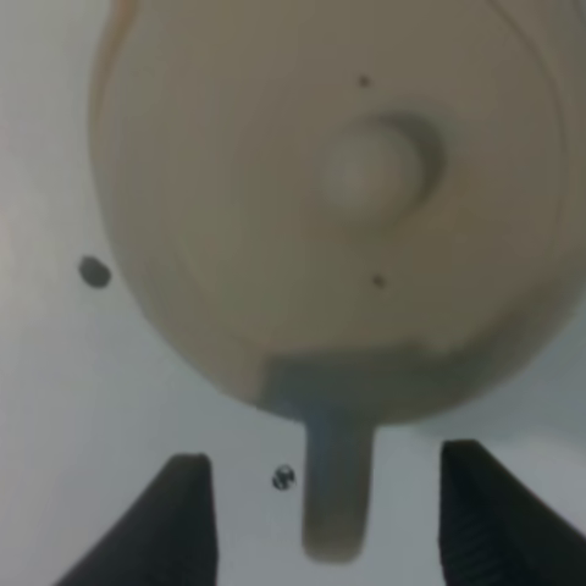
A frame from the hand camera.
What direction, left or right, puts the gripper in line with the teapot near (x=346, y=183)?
For the teapot near (x=346, y=183), it's right.
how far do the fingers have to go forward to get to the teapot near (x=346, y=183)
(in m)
Roughly 0.069 meters.
